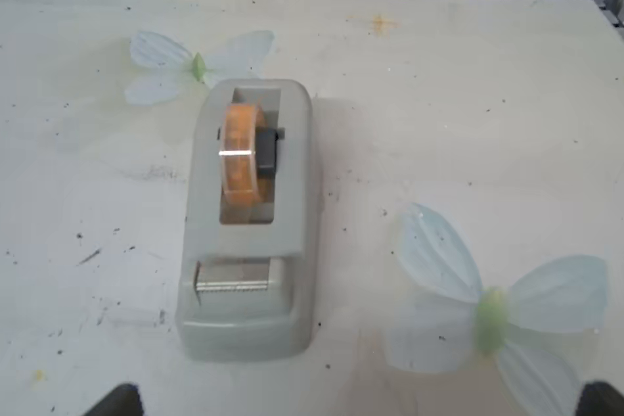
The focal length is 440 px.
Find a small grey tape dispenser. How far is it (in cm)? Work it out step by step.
Pixel: (252, 213)
Edge pixels: (241, 360), (261, 79)
Size in pixels = √((261 − 241)² + (360 − 79)²) = 282 px
Real size ≈ 11.9 cm
Distance = focal length × real size / size in pixels = 440 × 11.9 / 282 = 18.6 cm
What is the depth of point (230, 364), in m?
0.181
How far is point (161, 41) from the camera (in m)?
0.331
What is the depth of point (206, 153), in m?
0.196
